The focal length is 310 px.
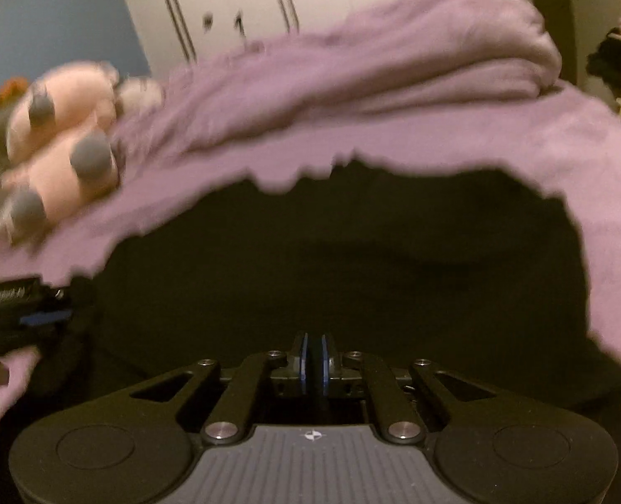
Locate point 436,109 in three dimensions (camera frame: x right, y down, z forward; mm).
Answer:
(197, -226, 422)

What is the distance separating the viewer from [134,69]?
185.1 centimetres

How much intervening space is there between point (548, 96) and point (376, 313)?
0.587 meters

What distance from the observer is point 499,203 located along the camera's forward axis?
196 mm

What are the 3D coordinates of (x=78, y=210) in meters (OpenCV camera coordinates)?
(-0.530, -0.102, 0.556)

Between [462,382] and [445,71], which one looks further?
[445,71]

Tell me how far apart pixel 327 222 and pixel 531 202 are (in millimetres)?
159

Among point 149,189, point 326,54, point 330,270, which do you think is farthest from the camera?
point 326,54

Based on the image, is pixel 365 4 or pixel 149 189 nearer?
pixel 149 189

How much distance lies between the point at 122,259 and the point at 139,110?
62.2 centimetres

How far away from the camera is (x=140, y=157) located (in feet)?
2.007

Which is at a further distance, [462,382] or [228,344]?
[228,344]

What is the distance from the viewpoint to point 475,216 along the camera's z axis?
194mm

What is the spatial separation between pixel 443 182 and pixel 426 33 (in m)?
0.376

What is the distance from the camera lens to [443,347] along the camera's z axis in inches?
5.30

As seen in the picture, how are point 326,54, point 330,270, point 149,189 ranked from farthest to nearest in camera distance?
point 326,54, point 149,189, point 330,270

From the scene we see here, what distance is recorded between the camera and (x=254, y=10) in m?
1.596

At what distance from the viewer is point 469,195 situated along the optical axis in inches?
8.31

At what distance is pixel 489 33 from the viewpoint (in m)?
0.359

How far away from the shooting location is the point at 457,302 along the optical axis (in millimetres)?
151

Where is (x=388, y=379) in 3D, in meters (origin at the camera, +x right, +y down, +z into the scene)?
(0.021, 0.034, 0.075)

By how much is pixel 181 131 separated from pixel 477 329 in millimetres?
646

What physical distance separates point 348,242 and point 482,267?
8.9 centimetres
